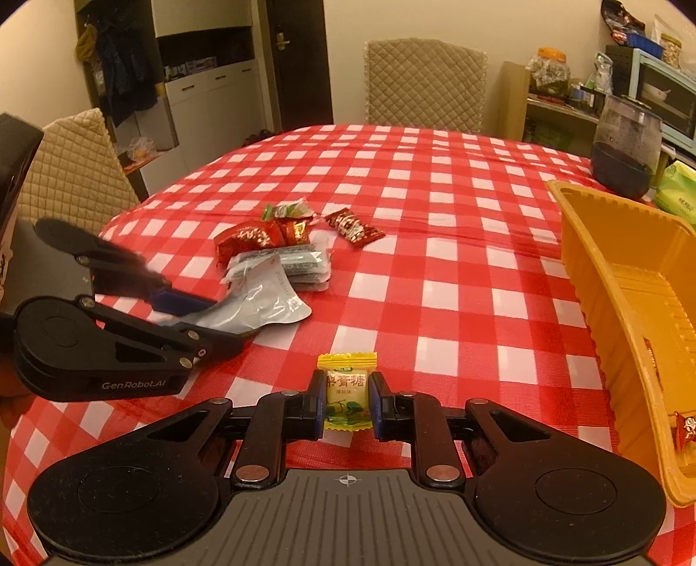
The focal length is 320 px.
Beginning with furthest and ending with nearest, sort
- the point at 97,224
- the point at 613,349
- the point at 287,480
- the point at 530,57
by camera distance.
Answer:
1. the point at 530,57
2. the point at 97,224
3. the point at 613,349
4. the point at 287,480

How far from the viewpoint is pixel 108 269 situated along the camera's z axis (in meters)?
0.148

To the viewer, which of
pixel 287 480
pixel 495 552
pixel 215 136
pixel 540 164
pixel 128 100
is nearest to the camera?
pixel 495 552

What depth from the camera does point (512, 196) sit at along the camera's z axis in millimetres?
347

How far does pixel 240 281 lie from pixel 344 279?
81 mm

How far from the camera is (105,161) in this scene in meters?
0.691

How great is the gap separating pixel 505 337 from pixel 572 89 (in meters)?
1.084

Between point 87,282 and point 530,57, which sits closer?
point 87,282

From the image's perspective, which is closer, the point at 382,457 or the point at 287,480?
the point at 287,480

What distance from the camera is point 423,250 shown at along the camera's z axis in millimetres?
273

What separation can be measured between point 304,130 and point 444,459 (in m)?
0.645

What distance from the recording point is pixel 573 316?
0.687ft

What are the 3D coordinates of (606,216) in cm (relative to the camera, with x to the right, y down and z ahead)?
(24.7, -8.0, 22.8)

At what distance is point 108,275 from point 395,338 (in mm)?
184

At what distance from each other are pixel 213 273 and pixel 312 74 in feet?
9.891

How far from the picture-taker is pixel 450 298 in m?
0.233

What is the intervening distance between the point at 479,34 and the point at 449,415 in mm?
1397

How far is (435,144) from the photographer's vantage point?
480mm

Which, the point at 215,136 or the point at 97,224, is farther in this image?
the point at 215,136

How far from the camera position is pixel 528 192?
354 mm

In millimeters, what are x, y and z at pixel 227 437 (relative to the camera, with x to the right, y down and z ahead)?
(-33, 38, 82)

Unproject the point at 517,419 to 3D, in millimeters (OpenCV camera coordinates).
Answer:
(47, 32, 76)

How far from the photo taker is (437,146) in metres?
0.469
